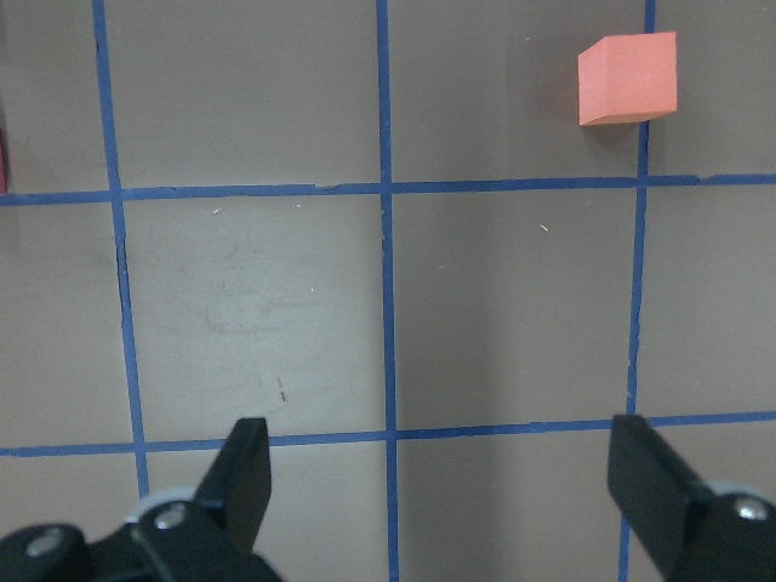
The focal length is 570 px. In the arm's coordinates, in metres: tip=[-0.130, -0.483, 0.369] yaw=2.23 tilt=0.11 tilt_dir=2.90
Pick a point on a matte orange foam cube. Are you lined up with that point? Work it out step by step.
Matte orange foam cube: at (628, 69)
Spot straight below the gripper: (385, 275)
Offset right in the image ≈ 0.195 m
Offset up in the image ≈ 0.168 m
Image right, in the arm's axes = (cos(yaw), sin(yaw)) = (cos(2.23), sin(2.23)) = (-0.612, 0.790)
Image up, in the arm's axes = (-sin(yaw), cos(yaw)) = (-0.790, -0.612)
Move = offset right × image right + offset up × image up = 0.195 × (-0.612, 0.790) + 0.168 × (-0.790, -0.612) = (-0.252, 0.051) m
Target = tip + move = (-0.130, -0.483) + (-0.252, 0.051) = (-0.382, -0.432) m
Distance to move = √((-0.252)² + 0.051²) = 0.257 m
Lined up (within 0.02 m)? 0.257 ≥ 0.02, so no
